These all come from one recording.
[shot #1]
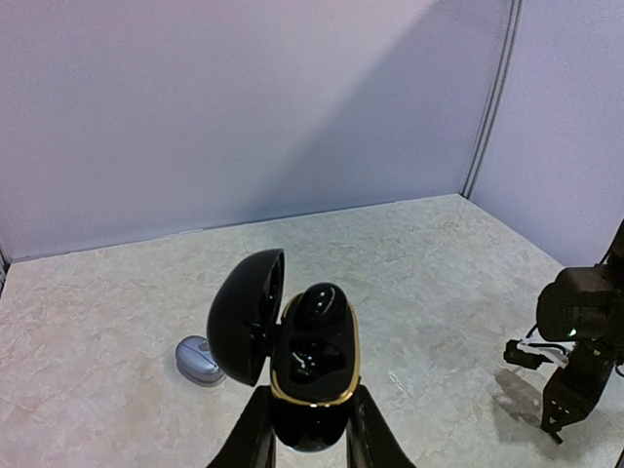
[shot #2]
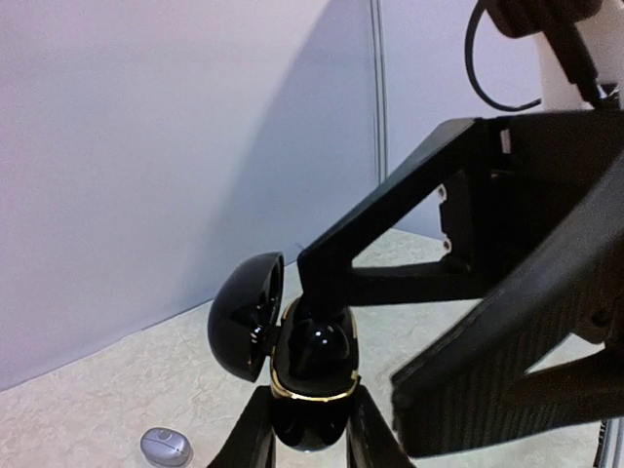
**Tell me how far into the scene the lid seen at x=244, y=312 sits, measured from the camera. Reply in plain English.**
About 3.1 in.

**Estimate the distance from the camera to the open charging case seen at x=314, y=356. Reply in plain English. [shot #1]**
Its depth is about 3.0 in.

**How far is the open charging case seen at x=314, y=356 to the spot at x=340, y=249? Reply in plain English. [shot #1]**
Best guess: 20.6 in.

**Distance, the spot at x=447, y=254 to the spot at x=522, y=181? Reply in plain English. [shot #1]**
Straight line: 15.9 in.

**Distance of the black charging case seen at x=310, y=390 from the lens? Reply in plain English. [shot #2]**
That's 2.7 in.

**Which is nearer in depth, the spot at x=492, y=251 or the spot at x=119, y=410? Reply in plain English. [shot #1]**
The spot at x=119, y=410, it seems.

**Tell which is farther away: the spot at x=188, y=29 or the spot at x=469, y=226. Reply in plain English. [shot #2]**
The spot at x=188, y=29, it's more distant.

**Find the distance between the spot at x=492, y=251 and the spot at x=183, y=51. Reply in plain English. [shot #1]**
About 28.4 in.

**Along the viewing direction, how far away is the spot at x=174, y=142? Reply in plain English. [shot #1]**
I'd estimate 19.6 in.

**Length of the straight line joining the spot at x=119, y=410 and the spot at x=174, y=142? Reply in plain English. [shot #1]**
My estimate is 15.8 in.

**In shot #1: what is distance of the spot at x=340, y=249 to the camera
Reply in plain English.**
The depth is 23.5 in.

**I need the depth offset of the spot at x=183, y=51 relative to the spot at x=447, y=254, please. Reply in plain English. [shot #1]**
-7.9 in, approximately.

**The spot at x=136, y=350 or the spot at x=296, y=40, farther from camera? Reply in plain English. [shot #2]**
The more distant is the spot at x=296, y=40.

